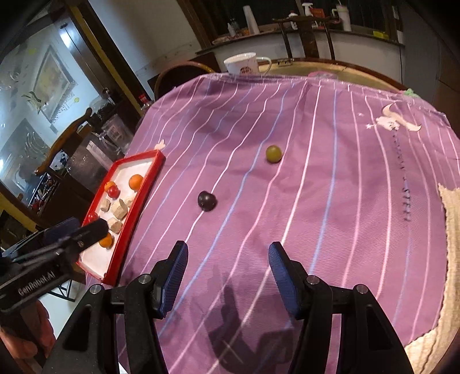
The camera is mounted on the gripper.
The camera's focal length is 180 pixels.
Wedging a spacer between the green fruit seen at (273, 153) and the pale chunk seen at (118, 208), should it be placed just right or left of the pale chunk in the image?
Answer:
right
Asked to hand over the right-hand one of the two as seen in the picture, which would you give, the pale chunk or the white cup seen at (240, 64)?
Answer:
the white cup
Reading the photo row by row from the bottom, which of the pale chunk or the white cup would you reach first?
Answer:
the pale chunk
Moving the white cup and the dark fruit seen at (206, 200) only sideways so that one eclipses the other as seen from the camera, which gets eclipsed, the white cup or the dark fruit seen at (206, 200)?
Answer:
the white cup
